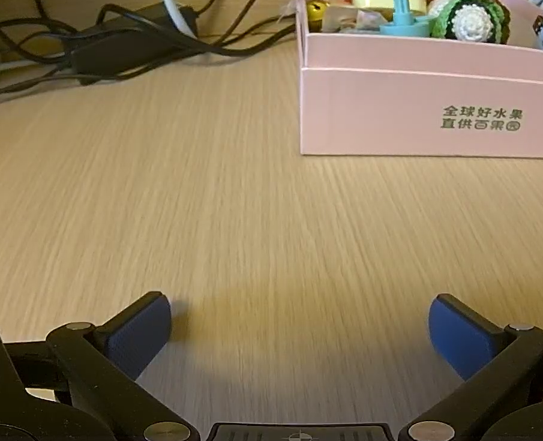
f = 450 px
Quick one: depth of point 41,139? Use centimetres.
27.0cm.

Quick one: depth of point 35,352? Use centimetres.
9.1cm.

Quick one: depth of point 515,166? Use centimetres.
23.3cm.

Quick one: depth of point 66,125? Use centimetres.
28.2cm.

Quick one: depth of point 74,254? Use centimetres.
18.9cm.

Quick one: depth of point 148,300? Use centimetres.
13.4cm.

